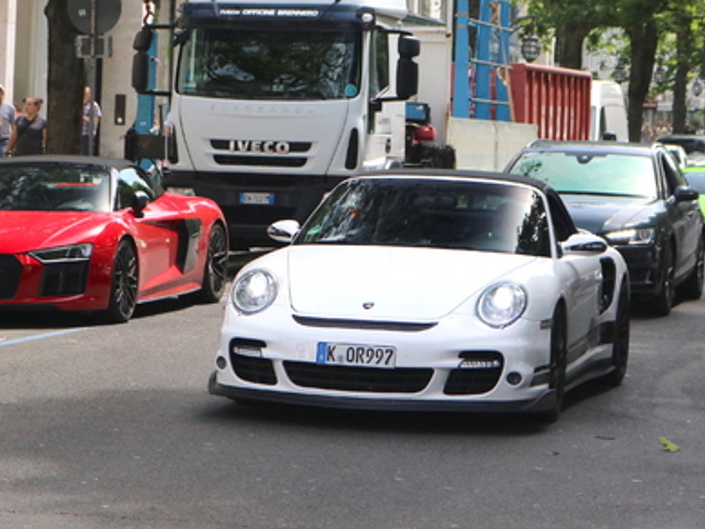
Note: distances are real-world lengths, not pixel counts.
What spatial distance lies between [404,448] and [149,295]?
6.27 metres

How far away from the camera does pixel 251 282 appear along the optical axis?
31.5ft

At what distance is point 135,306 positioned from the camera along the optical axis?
569 inches

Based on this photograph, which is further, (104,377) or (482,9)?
(482,9)

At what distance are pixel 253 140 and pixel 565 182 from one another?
358 centimetres

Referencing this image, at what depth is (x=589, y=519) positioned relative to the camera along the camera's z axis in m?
7.34

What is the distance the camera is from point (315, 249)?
33.0ft

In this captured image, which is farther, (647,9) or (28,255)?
(647,9)

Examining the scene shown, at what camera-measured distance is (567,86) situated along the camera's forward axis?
2967cm

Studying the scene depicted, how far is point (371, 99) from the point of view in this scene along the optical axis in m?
19.1

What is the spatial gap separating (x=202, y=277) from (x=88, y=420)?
22.2 ft

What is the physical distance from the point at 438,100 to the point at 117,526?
1632cm

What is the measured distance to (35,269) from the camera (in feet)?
43.9

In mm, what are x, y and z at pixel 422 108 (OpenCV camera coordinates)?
(897, -2003, 22569)

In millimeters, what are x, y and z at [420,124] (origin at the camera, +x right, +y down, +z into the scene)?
(876, -1799, 22638)

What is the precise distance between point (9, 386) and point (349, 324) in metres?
2.49

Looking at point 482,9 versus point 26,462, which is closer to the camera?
point 26,462

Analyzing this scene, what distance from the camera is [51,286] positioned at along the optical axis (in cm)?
1345

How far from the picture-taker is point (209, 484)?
7.72 meters

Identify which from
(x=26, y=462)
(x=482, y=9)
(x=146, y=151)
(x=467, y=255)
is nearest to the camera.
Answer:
(x=26, y=462)

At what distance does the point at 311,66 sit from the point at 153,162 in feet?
17.7

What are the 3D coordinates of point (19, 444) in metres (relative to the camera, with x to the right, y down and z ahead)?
(-1.61, 0.87, 8.56)

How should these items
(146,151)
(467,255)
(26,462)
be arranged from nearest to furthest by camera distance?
(26,462) < (467,255) < (146,151)
